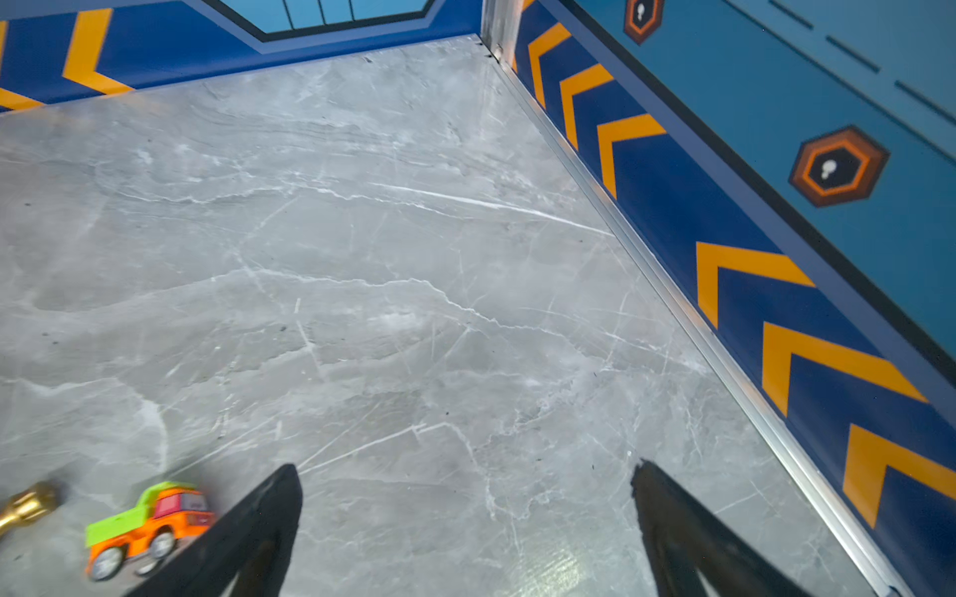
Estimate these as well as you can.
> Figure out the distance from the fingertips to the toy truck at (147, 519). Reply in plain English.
Straight-line range from the fingertips to the toy truck at (147, 519): 7.4 in.
